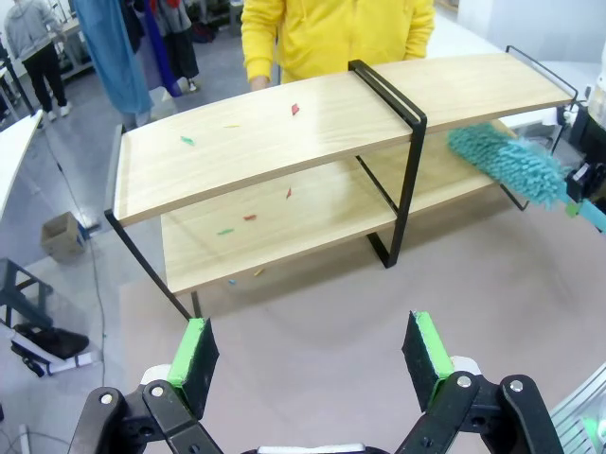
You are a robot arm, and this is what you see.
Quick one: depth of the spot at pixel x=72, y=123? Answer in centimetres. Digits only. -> 290.1
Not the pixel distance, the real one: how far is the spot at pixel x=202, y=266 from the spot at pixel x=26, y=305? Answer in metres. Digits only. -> 1.616
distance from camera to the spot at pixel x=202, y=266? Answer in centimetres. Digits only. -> 54.6
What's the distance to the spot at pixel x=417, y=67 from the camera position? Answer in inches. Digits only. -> 21.2
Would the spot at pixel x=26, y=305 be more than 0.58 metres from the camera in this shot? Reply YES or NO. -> YES
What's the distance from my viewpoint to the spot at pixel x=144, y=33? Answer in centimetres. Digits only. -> 213.7
